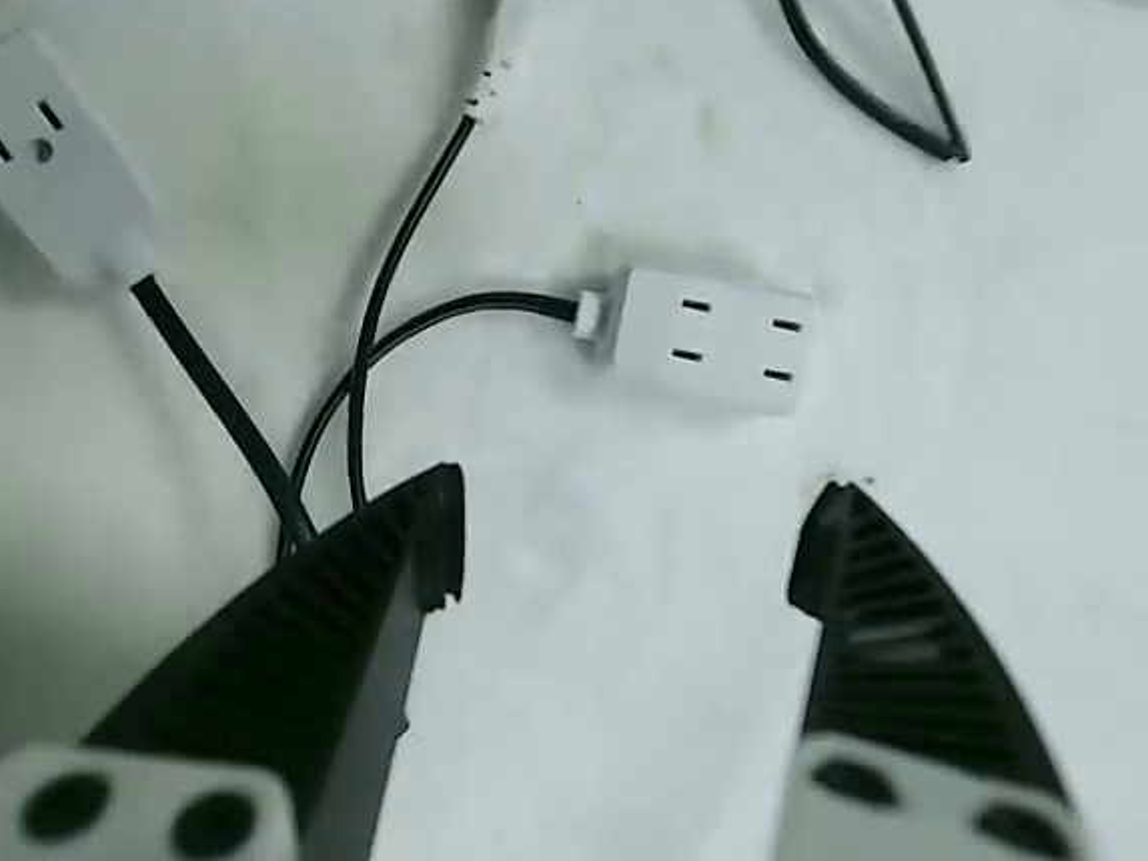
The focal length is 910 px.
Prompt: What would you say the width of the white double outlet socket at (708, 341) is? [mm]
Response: About 28 millimeters, judging by the image.

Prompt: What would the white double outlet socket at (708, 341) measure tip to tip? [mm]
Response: It's about 53 millimeters long.

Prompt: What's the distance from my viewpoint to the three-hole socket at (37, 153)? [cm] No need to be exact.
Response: It's about 19 centimeters away.

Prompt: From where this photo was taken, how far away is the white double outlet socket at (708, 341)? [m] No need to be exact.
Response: Depth: 0.21 meters.

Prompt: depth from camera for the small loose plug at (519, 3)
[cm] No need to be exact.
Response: 20 centimeters from the camera.

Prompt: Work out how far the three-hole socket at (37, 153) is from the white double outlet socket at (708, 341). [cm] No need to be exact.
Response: Just about 15 centimeters.

